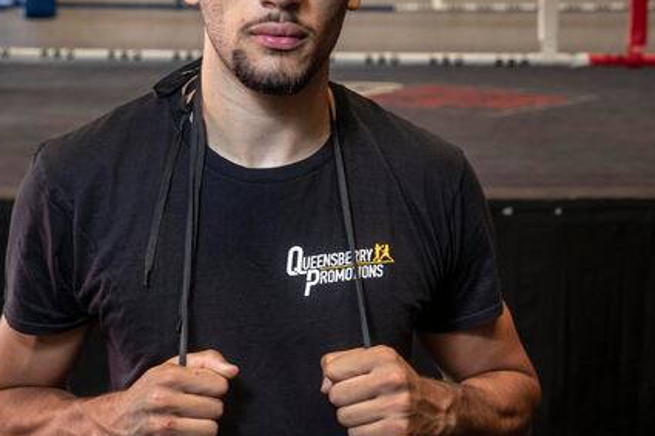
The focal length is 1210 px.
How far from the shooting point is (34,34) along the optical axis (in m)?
9.77

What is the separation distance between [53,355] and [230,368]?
0.99 ft

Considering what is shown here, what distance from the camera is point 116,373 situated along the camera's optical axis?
1308 millimetres

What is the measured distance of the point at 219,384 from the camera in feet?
3.65

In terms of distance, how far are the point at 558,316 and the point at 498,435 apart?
1450 mm

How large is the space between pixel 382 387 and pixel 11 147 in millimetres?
2473

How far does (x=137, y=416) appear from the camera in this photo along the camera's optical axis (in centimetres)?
113

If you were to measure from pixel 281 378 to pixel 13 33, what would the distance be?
902cm

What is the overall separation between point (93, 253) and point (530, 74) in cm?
519

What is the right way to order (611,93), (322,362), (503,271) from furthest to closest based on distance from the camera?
1. (611,93)
2. (503,271)
3. (322,362)

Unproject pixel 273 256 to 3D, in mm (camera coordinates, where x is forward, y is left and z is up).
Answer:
(1253, 56, -40)

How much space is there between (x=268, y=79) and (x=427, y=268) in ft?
0.89

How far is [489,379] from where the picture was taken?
139cm

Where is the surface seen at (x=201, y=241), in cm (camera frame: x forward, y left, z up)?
(125, 13, -2)

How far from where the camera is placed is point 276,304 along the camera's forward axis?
125 cm

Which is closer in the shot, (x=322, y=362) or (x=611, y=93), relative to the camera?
(x=322, y=362)

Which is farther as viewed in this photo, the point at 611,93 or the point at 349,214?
the point at 611,93

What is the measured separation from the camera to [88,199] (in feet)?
4.13

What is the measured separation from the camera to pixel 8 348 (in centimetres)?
132

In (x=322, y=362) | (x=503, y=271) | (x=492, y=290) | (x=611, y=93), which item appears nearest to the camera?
(x=322, y=362)

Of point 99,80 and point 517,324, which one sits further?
point 99,80

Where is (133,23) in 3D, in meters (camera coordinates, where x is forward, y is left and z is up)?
(9.85, 1.59, 1.59)

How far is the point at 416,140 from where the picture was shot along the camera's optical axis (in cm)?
136
